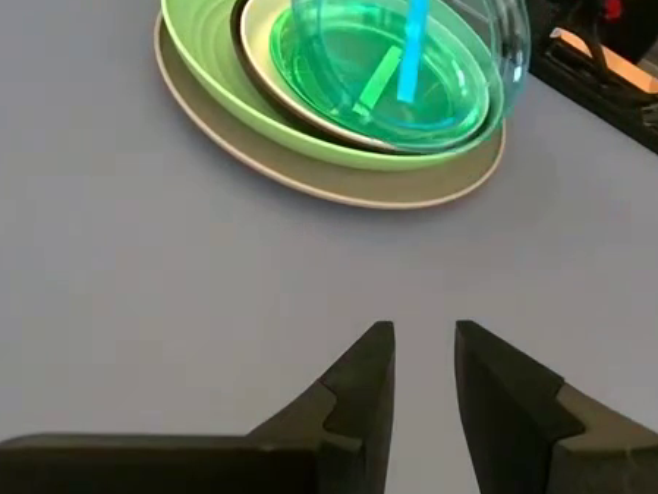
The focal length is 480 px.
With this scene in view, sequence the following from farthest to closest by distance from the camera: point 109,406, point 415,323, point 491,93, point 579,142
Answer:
point 579,142
point 491,93
point 415,323
point 109,406

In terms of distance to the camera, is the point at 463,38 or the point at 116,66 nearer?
the point at 116,66

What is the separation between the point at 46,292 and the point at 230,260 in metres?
0.085

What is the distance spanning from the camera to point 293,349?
246 millimetres

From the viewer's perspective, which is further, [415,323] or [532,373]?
[415,323]

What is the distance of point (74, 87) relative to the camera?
305 millimetres

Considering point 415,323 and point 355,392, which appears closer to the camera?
point 355,392

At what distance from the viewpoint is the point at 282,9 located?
0.357 metres

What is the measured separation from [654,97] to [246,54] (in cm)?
40.7

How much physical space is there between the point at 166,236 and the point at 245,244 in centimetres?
4.1

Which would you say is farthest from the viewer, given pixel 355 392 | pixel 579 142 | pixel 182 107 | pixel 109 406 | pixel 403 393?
pixel 579 142

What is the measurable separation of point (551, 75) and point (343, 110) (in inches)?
10.66

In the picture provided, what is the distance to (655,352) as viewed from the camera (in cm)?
30.9

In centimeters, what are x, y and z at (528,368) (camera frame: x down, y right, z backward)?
(2.1, 3.4, -7.6)

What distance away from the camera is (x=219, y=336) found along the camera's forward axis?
0.240 meters

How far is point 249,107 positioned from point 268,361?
0.144 m

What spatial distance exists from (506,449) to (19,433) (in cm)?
20.3

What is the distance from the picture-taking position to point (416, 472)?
22.6 cm

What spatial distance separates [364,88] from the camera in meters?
0.345

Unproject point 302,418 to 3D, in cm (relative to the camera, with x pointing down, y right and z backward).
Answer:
(2.2, -0.3, -6.2)

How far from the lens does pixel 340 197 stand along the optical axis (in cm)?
28.9

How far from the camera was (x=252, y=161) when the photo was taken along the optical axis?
0.943 feet

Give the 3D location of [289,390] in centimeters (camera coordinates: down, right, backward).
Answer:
(7.0, -1.9, -23.4)
